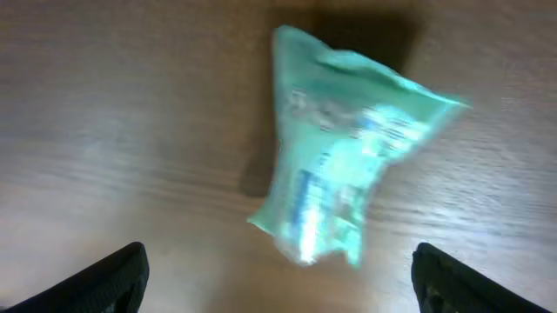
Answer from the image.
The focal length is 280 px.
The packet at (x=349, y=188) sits 5 centimeters from the gripper's fingertips.
